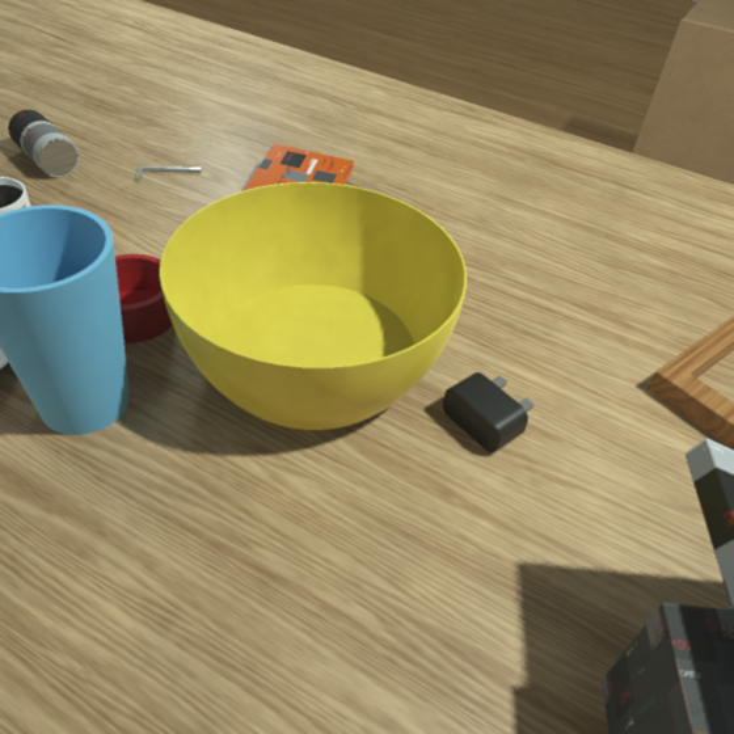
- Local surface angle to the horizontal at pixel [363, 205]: 86 deg
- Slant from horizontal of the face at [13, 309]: 84 deg
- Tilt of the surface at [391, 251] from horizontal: 74 deg
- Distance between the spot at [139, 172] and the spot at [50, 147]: 3 inches
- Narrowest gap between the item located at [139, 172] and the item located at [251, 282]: 7 inches
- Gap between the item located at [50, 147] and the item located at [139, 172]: 2 inches
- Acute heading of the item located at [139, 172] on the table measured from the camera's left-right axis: 4 deg
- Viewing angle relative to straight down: 45 deg
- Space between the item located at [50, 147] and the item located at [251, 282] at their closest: 8 inches
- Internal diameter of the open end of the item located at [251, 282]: 7 inches
